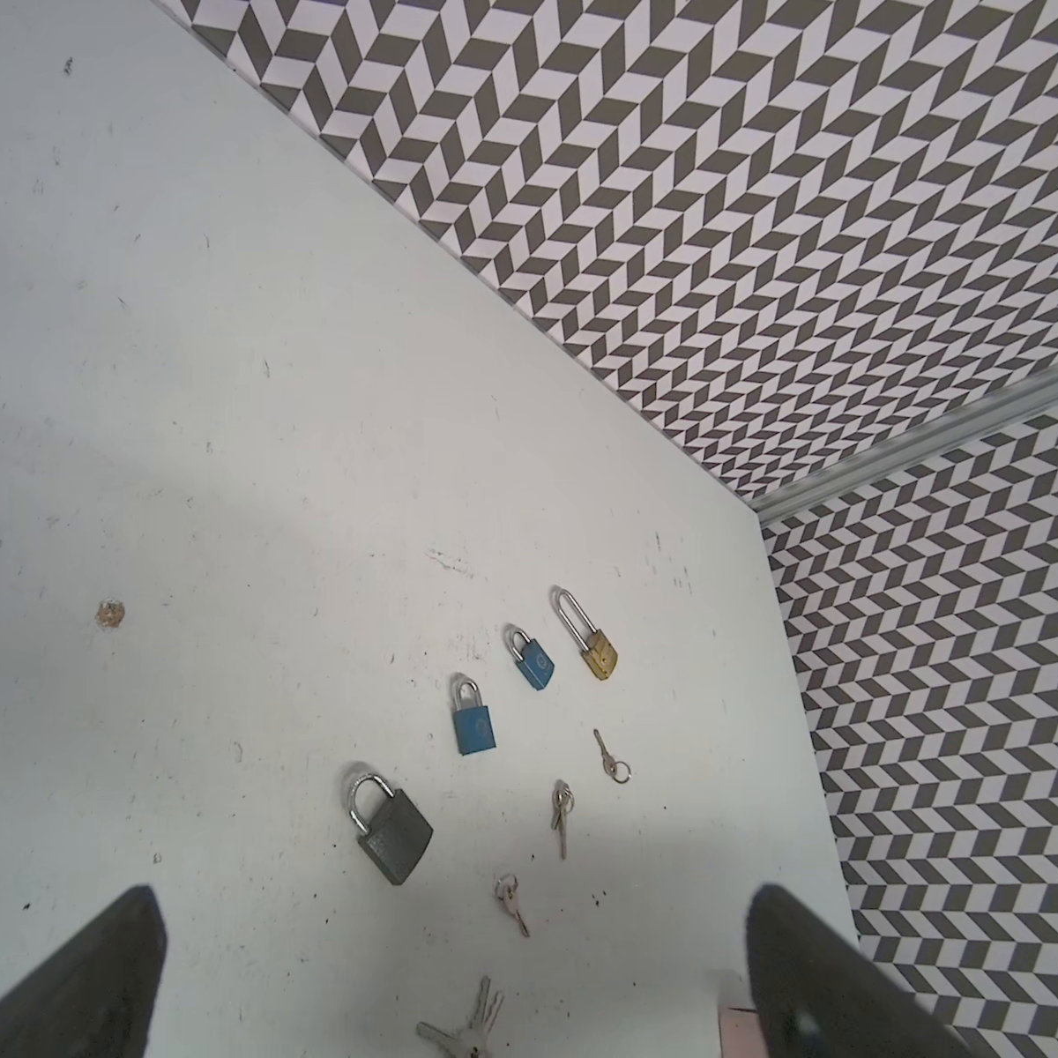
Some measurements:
As seen in the frame, should the long-shackled brass padlock at (599,655) be carried up or down to reach the small key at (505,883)?
=> Down
Can you tell whether the long-shackled brass padlock at (599,655) is farther from the camera or closer to it than the dark grey padlock at (393,839)?
=> Farther
Please state how far the dark grey padlock at (393,839) has to travel left/right, up/down and forward/back, in directions relative to the camera, to get to the small key at (505,883). Measure in cm.
=> Right 5.9 centimeters, down 4.3 centimeters and forward 4.8 centimeters
Which side of the image would the long-shackled brass padlock at (599,655) move toward on its way to the dark grey padlock at (393,839), the left or the right?
=> Left
I need to know whether the dark grey padlock at (393,839) is too wide for fingers that open to 6 centimeters. Is it?
=> Nope
How do I get the dark grey padlock at (393,839) to the location of the blue padlock at (476,736)? Answer in camera directions: left/right, up/down, forward/back. Measure in cm.
=> Right 4.4 centimeters, up 3.2 centimeters and forward 6.2 centimeters
